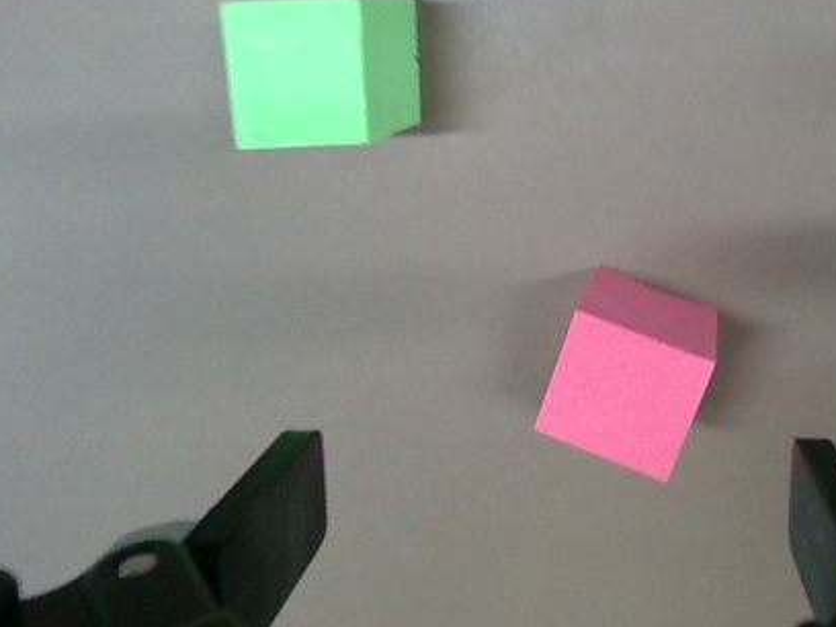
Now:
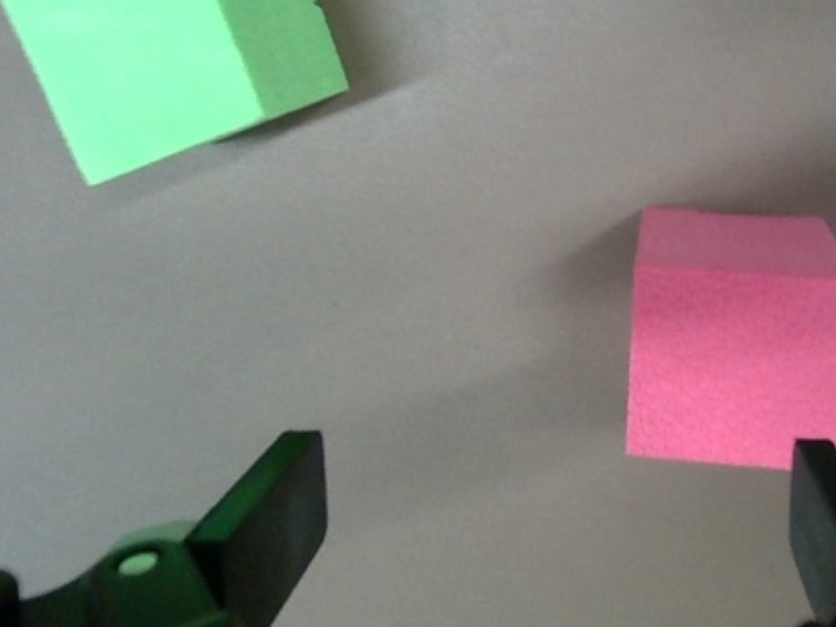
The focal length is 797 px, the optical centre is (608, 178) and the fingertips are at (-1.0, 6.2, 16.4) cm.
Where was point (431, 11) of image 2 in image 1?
[492, 88]
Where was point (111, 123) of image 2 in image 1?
[265, 114]
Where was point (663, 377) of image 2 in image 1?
[572, 391]
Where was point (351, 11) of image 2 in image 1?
[437, 70]
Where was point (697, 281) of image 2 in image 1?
[612, 332]
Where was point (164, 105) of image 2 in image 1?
[305, 114]
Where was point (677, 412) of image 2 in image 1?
[574, 416]
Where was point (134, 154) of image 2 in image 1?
[273, 138]
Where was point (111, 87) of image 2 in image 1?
[274, 92]
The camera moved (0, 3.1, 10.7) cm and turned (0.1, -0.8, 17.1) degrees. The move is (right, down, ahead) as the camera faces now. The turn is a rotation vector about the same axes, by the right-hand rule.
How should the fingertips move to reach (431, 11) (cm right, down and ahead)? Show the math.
Same point in image 1: (492, 88)
Lens distortion: small
Corrected for the turn = (492, 88) rotated by (-0.1, 0.8, -17.1) degrees = (482, 126)
Disparity in y = 126 - 11 = 115 px
Pixels from centre = 126 - 178 = -52 px
Depth = (focal length × move down - pixels from centre × move ahead) / disparity = (797 × 3.1 - (-52) × 10.7) / 115 = (2470.7 - (-556.4)) / 115 = 3027.1 / 115 = 26.3 cm
Right of the camera = (x - centre x) × depth / focal length = (431 - 608) × 26.3 / 797 = -5.8 cm
Down from the camera = (y - centre y) × depth / focal length = (11 - 178) × 26.3 / 797 = -5.5 cm
From the fingertips = (right, down, depth) - fingertips = (-5.8, -5.5, 26.3) - (-1.0, 6.2, 16.4) = (-4.8, -11.7, 9.9) cm
Between the fingers? no
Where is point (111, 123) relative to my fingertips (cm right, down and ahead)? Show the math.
Same point in image 1: (265, 114)
Lens distortion: small
Corrected for the turn = (265, 114) rotated by (-0.1, 0.8, -17.1) degrees = (275, 217)
Disparity in x = 275 - 111 = 164 px
Pixels from centre = 275 - 608 = -333 px
Depth = (focal length × move right - pixels from centre × move ahead) / disparity = (797 × 0 - (-333) × 10.7) / 164 = (0 - (-3563.1)) / 164 = 3563.1 / 164 = 21.7 cm
Right of the camera ≈ -13.7 cm
Down from the camera ≈ -1.5 cm
From the fingertips = (right, down, depth) - fingertips = (-13.7, -1.5, 21.7) - (-1.0, 6.2, 16.4) = (-12.7, -7.7, 5.3) cm
Between the fingers? no
